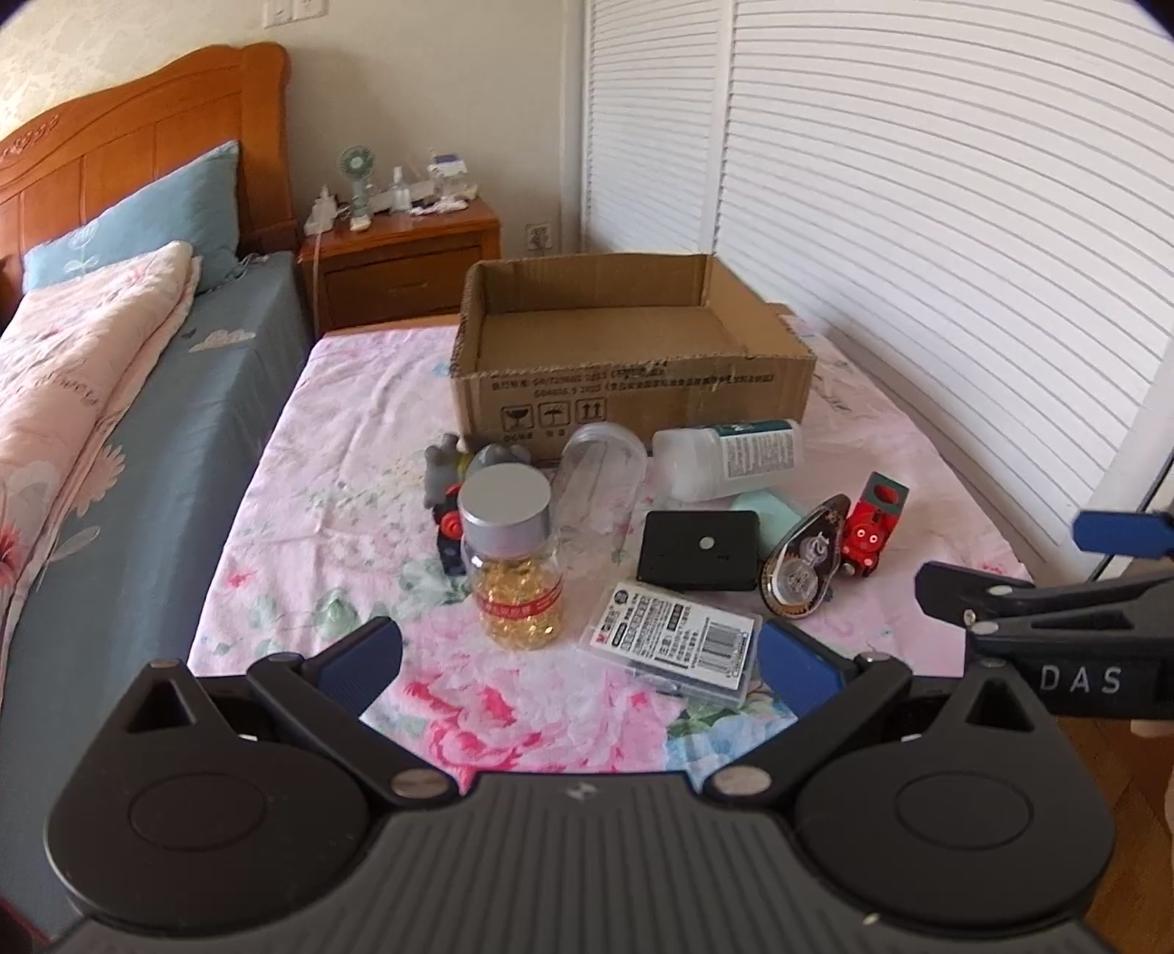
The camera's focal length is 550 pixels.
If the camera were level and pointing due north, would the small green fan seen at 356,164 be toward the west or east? West
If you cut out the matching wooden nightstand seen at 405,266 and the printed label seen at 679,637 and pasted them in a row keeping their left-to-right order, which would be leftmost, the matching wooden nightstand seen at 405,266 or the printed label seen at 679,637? The matching wooden nightstand
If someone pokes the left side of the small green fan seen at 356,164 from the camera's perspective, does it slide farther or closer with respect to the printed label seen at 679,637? Closer
